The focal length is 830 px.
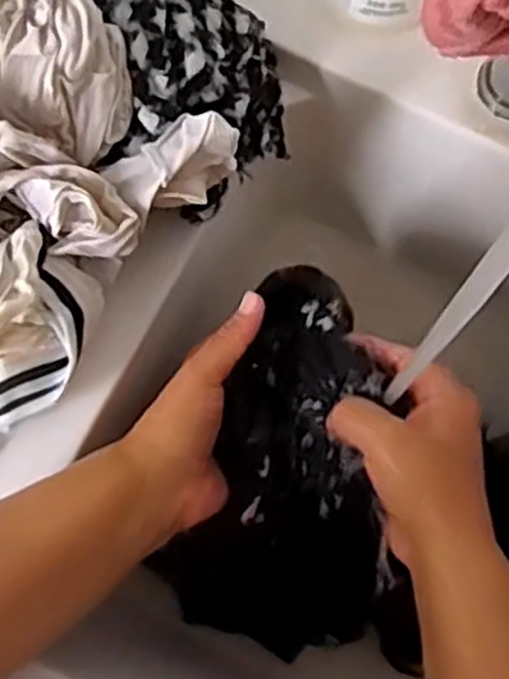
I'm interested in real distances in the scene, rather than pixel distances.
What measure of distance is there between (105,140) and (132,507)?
0.622 ft

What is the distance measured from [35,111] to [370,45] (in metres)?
0.204

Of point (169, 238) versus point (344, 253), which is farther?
point (344, 253)

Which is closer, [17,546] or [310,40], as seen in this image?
[17,546]

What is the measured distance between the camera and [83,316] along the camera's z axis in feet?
1.446

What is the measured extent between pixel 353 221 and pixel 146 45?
23.5 centimetres

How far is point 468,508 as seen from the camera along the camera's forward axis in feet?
1.302

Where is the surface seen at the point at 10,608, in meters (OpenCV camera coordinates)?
(-0.113, 0.124, 0.381)

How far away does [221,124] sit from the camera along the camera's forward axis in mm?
396

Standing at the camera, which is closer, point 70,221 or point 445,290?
point 70,221

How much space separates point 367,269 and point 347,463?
0.234m

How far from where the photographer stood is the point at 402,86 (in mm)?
499

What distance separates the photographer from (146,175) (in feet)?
1.340

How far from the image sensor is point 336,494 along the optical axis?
455mm

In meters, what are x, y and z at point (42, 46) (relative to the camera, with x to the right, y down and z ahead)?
(-0.100, -0.138, 0.386)

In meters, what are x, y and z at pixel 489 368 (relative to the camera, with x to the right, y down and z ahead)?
(0.176, 0.022, 0.628)

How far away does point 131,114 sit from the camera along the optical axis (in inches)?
16.85

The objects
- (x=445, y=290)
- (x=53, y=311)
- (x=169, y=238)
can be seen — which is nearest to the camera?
(x=53, y=311)

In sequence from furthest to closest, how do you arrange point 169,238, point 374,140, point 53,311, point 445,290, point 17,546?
point 445,290 > point 374,140 > point 169,238 > point 53,311 > point 17,546

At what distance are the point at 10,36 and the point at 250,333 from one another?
7.58 inches

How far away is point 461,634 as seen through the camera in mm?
382

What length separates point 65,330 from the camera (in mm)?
436

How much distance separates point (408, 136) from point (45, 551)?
335 millimetres
